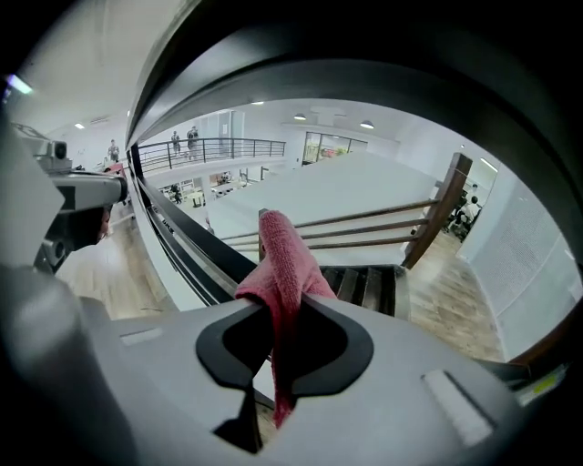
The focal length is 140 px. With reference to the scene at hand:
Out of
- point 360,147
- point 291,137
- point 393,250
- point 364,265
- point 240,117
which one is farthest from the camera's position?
point 291,137

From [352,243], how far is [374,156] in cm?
91.6

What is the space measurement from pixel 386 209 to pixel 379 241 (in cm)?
34.5

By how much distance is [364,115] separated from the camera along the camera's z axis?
3941mm

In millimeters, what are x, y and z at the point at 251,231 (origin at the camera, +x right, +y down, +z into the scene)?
(-707, 75, 2415)

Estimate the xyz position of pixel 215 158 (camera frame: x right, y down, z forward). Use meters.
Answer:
(-2.928, -2.662, 4.601)

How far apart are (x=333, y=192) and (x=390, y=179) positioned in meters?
0.559

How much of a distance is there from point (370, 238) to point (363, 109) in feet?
17.923

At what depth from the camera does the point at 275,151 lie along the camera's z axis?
674.9 centimetres

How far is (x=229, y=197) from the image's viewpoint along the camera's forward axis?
7.976 feet

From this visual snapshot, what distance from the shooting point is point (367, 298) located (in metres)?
1.023

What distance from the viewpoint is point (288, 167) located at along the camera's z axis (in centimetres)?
744.9

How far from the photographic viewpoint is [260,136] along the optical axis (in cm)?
557.2

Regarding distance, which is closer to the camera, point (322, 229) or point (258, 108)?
point (322, 229)

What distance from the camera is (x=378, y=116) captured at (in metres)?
3.706

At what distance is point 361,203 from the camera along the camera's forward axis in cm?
125.9

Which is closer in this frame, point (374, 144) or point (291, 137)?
point (374, 144)
